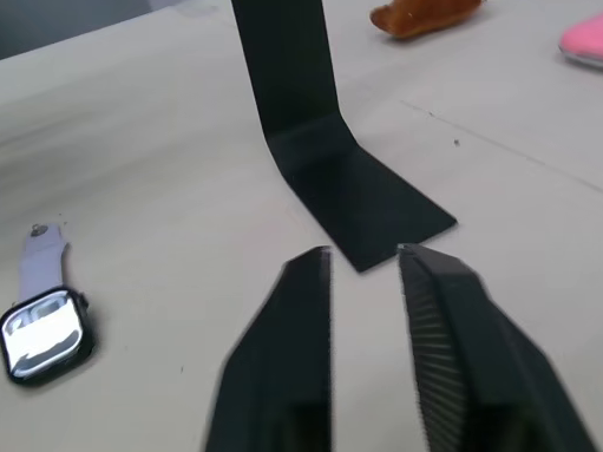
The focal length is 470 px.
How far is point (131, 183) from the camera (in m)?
0.335
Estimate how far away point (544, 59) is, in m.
0.375
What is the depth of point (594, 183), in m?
0.248
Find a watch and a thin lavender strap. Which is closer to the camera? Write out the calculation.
Watch: at (44, 334), depth ≈ 21.6 cm
Thin lavender strap: at (39, 263), depth ≈ 27.6 cm
Comparison: 21.6 < 27.6
Closer to the camera: watch
